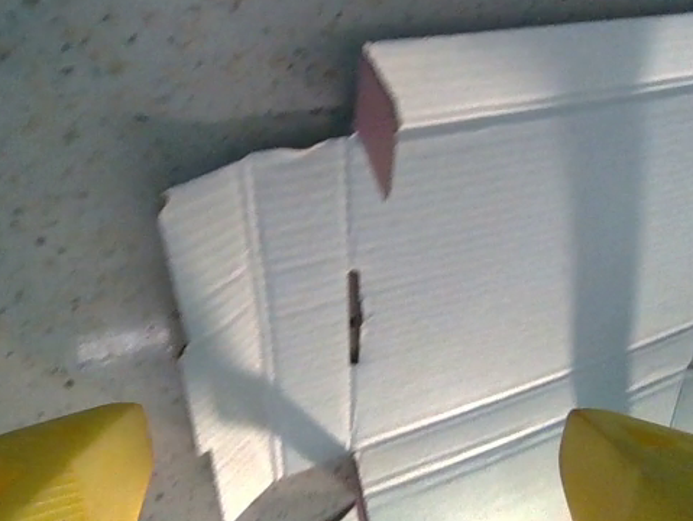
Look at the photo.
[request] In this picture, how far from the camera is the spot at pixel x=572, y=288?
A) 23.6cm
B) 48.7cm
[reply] A
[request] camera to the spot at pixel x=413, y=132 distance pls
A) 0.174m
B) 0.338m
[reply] A
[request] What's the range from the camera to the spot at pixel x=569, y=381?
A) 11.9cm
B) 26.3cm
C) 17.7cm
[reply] B
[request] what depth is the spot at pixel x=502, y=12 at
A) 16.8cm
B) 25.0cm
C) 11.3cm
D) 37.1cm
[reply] A
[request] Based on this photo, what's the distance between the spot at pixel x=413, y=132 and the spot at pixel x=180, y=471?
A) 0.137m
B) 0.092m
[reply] A
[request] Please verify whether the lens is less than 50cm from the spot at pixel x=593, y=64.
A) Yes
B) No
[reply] A
